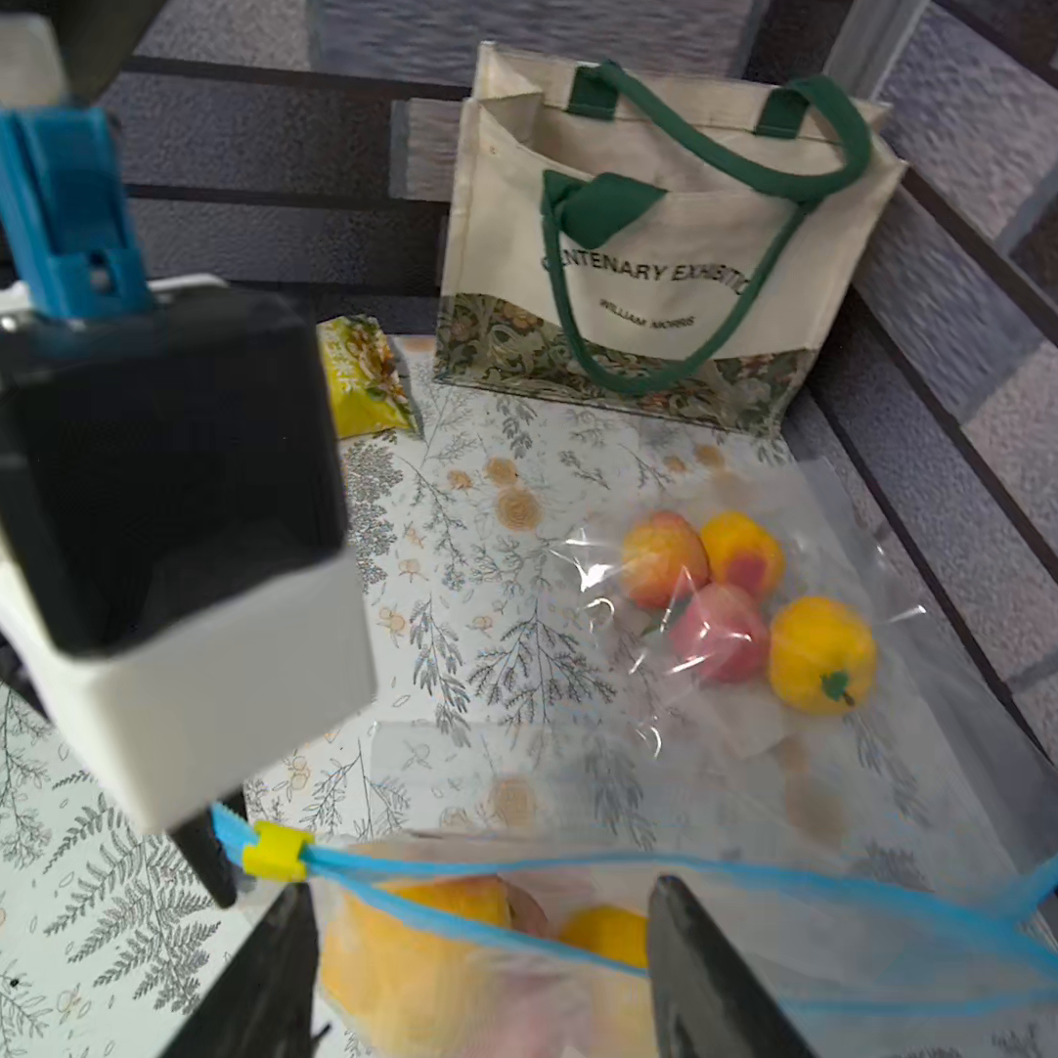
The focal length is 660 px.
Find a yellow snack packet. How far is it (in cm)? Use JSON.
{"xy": [371, 405], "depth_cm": 54.6}
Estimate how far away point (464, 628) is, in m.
0.479
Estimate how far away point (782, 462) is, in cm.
63.0
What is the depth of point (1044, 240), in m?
0.451
